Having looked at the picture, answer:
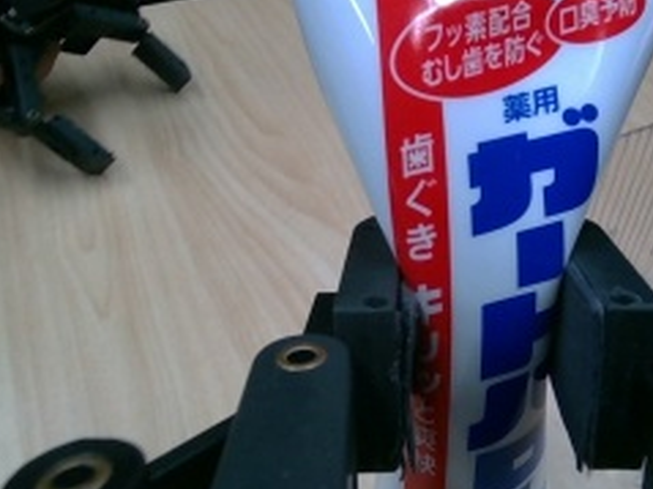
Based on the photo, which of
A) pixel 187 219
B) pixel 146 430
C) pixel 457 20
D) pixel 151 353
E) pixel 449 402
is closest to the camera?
pixel 457 20

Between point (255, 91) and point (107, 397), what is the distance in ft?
0.80

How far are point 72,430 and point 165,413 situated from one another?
3.8cm

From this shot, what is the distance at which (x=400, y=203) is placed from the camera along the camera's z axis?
0.07 m

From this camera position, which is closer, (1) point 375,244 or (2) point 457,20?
(2) point 457,20

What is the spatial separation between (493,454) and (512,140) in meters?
0.05

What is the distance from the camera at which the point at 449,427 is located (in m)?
0.09

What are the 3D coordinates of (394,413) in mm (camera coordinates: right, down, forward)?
(9, 21, 76)

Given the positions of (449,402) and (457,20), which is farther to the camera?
(449,402)

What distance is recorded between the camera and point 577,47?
0.215 ft

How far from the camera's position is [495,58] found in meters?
0.07

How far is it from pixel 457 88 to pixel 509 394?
4.7 centimetres

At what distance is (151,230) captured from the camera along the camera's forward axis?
360mm

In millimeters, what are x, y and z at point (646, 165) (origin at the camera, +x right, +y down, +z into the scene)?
(157, -39, 269)

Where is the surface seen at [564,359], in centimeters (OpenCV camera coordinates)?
(3.4, 1.6, 8.1)

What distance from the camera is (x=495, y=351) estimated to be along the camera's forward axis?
0.08 metres

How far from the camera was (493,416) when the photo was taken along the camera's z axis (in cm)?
8.8

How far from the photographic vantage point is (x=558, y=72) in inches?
2.62

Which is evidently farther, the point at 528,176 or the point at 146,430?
the point at 146,430

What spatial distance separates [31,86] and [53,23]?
0.149 ft

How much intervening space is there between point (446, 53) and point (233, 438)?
0.05 meters

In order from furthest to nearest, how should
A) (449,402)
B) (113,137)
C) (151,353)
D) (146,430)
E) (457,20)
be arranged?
(113,137)
(151,353)
(146,430)
(449,402)
(457,20)

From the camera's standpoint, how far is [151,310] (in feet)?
1.06
